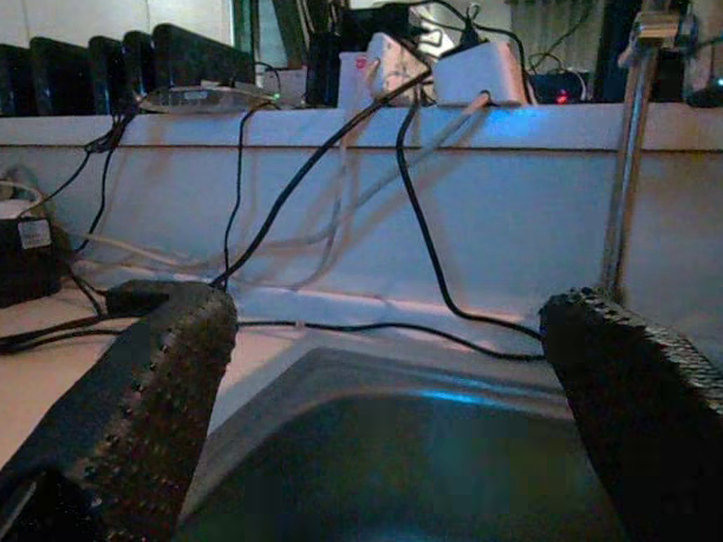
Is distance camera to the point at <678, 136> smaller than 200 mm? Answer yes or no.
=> no
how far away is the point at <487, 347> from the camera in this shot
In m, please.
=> 0.453 m
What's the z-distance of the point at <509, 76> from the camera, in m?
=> 0.376 m
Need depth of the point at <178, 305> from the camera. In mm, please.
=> 84 mm
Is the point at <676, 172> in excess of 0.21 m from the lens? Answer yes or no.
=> yes
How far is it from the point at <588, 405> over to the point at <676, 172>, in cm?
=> 37.4 cm
